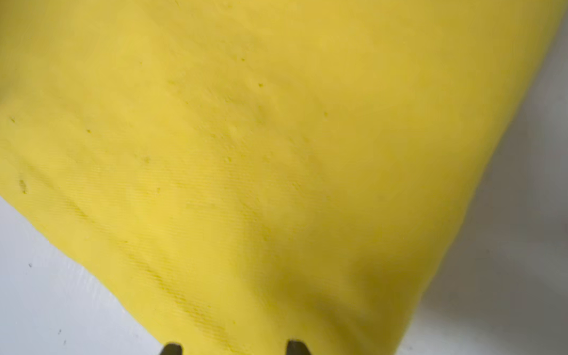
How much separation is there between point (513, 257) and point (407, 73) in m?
0.08

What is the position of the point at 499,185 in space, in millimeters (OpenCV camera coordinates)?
(81, 2, 153)

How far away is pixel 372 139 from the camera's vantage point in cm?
13.6

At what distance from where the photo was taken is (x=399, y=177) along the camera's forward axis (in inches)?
5.51

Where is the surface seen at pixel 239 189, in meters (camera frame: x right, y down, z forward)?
(-0.018, 0.004, 0.141)

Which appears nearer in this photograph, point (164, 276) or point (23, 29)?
point (164, 276)

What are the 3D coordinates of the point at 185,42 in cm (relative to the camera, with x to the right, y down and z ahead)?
(-4.4, -5.6, 15.2)

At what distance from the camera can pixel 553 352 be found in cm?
15.2

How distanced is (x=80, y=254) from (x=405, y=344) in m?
0.16

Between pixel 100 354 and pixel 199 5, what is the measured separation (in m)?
0.18

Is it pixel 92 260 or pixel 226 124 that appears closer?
pixel 226 124

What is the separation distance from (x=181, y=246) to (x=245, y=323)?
0.04 meters

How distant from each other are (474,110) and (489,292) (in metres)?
0.07

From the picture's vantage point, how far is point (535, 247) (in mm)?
153

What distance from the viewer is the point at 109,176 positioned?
0.16 meters

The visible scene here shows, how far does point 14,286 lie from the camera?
0.705 ft

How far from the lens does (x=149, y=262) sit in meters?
0.16

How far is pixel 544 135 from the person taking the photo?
0.15 m

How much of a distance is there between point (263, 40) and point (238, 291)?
96mm

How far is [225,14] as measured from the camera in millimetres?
150

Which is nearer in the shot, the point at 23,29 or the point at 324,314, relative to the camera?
the point at 324,314
